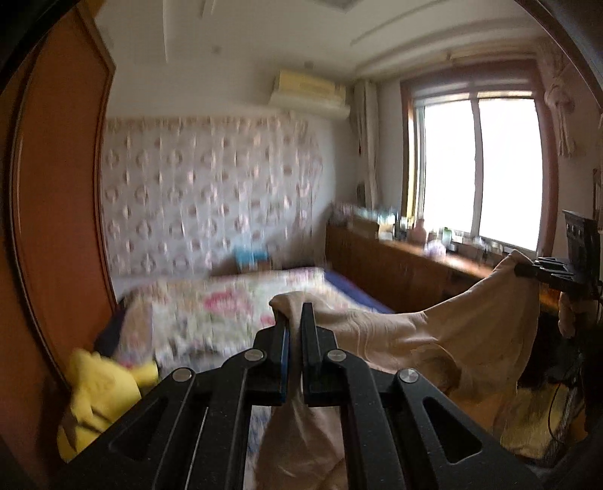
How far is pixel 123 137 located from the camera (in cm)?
143.7

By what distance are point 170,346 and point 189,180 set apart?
149.3 cm

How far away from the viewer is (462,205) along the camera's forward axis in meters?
1.560

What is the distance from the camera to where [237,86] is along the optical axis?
1.739 meters

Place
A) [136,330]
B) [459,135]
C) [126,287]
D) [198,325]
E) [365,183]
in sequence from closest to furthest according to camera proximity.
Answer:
[136,330] < [198,325] < [459,135] < [126,287] < [365,183]

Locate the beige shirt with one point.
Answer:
(445,332)

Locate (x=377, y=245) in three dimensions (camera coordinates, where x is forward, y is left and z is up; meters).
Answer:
(1.902, -0.698, 0.071)

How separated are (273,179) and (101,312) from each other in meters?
1.808

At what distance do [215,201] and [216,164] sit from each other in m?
0.339

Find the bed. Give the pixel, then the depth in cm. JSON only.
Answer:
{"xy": [234, 302], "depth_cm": 127.2}

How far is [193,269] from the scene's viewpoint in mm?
2022

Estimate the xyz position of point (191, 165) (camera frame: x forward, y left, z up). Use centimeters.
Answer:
(178.7, 89.9, 77.4)

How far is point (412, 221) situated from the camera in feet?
6.368

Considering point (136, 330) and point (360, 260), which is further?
point (360, 260)

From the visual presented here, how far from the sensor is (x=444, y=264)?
1327mm

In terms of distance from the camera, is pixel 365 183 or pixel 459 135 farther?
pixel 365 183

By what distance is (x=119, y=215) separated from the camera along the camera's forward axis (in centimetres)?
160.0

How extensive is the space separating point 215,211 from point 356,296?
55.24 inches

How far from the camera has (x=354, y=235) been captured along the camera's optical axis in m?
2.160
